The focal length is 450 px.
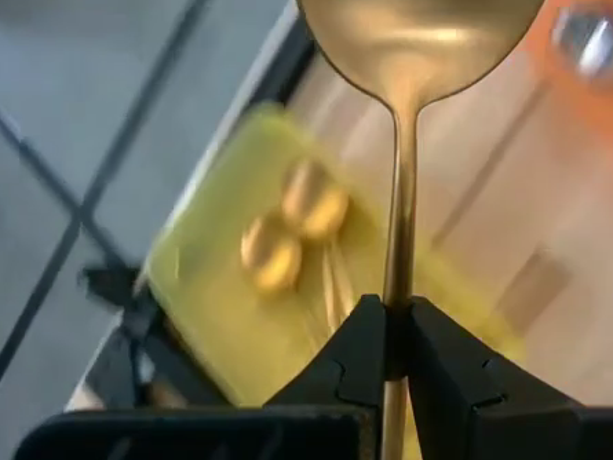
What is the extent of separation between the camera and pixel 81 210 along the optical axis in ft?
5.75

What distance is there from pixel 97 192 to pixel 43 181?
31.1cm

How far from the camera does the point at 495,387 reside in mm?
60

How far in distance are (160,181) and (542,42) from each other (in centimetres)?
147.9

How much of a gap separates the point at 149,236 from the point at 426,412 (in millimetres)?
1604

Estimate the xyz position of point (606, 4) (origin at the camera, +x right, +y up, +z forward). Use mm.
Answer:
(153, 115, 211)

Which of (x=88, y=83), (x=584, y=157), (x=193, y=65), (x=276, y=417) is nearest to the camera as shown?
(x=276, y=417)

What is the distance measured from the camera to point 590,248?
0.711ft

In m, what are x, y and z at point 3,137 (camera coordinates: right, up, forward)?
(-1.261, 0.388, 2.006)

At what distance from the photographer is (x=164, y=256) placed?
27.2 cm

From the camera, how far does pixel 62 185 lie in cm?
181.2

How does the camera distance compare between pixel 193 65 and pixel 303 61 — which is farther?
pixel 193 65

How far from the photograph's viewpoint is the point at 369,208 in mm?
278

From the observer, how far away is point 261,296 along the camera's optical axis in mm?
312

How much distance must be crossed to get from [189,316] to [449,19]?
9.90 inches

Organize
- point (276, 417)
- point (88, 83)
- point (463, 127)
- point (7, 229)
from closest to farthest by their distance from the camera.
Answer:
1. point (276, 417)
2. point (463, 127)
3. point (88, 83)
4. point (7, 229)

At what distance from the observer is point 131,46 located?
1.67 meters

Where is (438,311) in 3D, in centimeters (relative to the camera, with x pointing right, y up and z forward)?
(2.8, -1.7, 9.2)

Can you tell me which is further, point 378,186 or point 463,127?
point 378,186

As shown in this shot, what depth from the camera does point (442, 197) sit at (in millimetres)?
256

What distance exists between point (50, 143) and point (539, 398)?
210.7cm

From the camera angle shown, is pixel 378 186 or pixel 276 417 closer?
pixel 276 417

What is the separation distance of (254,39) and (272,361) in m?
1.31
